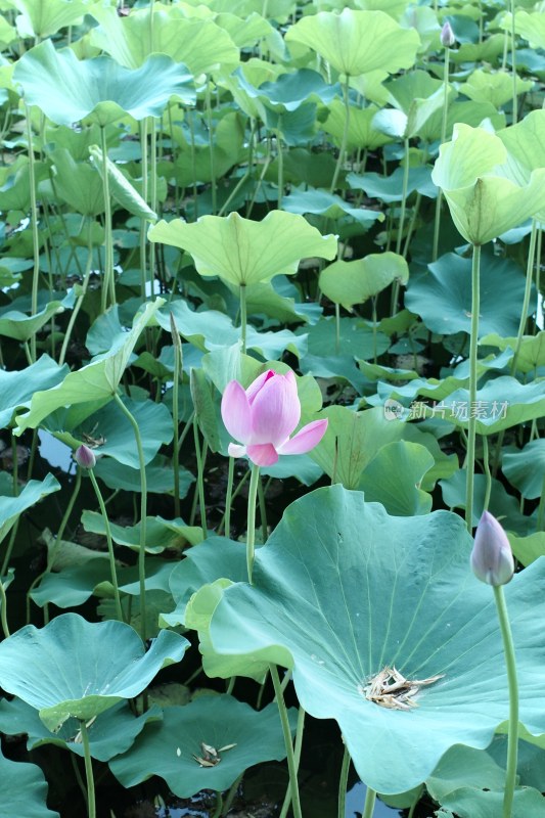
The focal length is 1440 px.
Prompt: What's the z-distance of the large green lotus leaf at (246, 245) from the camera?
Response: Around 2.87 meters

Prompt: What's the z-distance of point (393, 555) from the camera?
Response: Around 2.30 meters

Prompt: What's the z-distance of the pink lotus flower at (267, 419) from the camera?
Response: Around 2.06 meters

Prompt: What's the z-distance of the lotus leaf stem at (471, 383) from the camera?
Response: Around 2.60 meters

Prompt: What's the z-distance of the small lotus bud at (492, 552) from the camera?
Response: Around 1.75 meters

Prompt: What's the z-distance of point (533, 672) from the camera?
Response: Around 2.07 meters

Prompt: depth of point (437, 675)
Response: Around 2.15 meters

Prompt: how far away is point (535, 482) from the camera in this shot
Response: Around 3.07 meters

